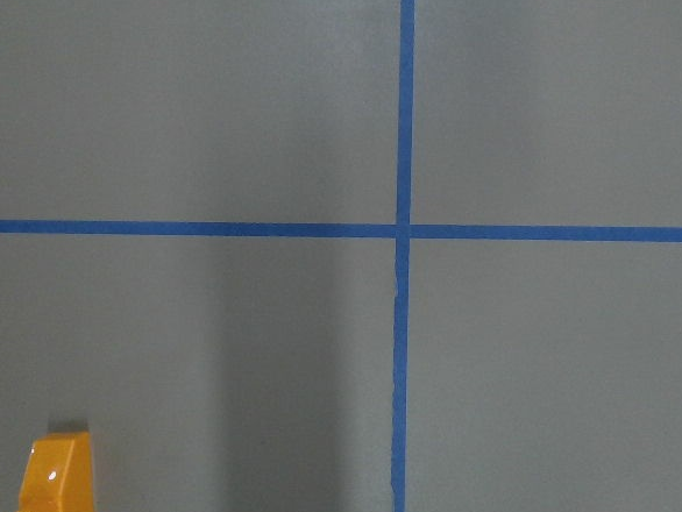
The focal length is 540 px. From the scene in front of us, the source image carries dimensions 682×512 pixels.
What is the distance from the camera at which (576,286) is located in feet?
1.200

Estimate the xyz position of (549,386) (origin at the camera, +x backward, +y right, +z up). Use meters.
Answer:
(-0.367, 0.143, -0.090)

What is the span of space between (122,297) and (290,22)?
23.5 centimetres

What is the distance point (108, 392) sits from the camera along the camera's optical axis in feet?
1.315

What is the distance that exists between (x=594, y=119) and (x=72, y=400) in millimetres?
425

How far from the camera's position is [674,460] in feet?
1.174

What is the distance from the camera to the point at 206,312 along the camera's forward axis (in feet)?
1.292

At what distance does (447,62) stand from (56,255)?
31.9cm

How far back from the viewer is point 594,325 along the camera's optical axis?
0.364 m

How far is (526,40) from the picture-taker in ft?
1.215

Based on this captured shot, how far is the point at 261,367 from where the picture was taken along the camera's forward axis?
0.389 metres

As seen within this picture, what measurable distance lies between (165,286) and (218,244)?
0.050 metres

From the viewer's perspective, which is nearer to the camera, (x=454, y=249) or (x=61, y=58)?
(x=454, y=249)

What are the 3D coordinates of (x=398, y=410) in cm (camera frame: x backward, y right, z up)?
(-37.8, 4.0, -10.8)

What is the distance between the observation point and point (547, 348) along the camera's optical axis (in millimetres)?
368

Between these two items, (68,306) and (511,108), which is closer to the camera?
(511,108)

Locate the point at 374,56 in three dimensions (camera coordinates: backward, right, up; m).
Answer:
(-0.382, 0.024, 0.143)

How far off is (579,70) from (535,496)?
0.968 feet

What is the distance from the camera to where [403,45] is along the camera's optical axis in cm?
38.0

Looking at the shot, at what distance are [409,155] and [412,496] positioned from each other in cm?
23.9
